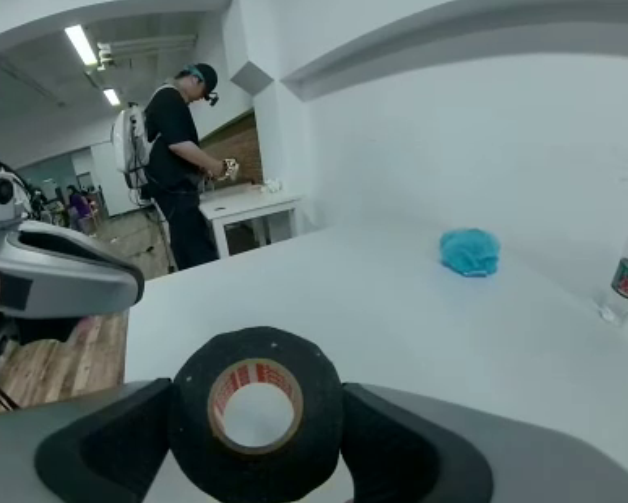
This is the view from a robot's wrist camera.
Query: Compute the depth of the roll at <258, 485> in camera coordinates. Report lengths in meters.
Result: The z-distance from the camera to the roll at <258, 485> is 0.074 m.
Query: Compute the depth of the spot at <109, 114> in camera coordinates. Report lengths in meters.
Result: The z-distance from the camera to the spot at <109, 114> is 3.946 m.
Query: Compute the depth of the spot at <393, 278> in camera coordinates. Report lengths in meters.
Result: The z-distance from the camera to the spot at <393, 278> is 0.561 m.
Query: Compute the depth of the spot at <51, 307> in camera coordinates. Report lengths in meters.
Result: The z-distance from the camera to the spot at <51, 307> is 0.079 m.
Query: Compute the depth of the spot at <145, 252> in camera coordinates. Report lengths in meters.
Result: The z-distance from the camera to the spot at <145, 252> is 2.801 m.
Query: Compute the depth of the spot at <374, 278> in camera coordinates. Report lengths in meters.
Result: The z-distance from the camera to the spot at <374, 278> is 0.564 m.
